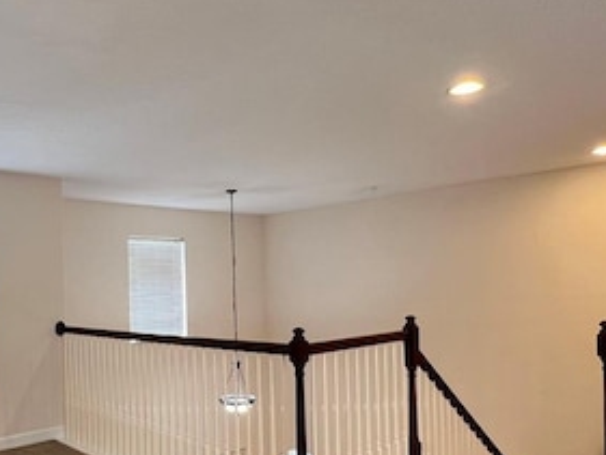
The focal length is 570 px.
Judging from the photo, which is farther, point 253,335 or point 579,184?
point 253,335

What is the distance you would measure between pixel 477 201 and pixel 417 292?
1.20 meters

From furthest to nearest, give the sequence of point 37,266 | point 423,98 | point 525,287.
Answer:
point 525,287
point 37,266
point 423,98

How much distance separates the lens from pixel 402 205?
22.9 ft

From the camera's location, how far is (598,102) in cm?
375

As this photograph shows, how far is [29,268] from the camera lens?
16.0ft

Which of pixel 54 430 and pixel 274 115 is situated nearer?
pixel 274 115

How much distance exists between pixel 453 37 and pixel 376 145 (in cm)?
190

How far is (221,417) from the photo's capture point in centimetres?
355

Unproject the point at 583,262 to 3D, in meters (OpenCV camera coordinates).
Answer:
(2.54, 0.36, 5.73)

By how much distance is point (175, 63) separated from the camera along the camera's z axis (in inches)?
106

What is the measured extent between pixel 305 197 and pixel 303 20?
15.0 feet

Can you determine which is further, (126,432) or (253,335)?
(253,335)

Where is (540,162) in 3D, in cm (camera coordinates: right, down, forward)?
(205, -53, 554)

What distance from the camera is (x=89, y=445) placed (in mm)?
4486

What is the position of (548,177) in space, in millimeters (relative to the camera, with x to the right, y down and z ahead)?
(2298, -432, 5978)

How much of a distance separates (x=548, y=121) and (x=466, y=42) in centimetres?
169

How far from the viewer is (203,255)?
24.7 ft

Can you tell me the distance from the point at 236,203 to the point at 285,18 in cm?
488

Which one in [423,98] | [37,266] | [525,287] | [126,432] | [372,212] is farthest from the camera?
[372,212]

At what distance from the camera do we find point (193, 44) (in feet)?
8.18

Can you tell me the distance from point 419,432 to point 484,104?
210 cm

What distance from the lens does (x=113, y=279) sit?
20.8 feet
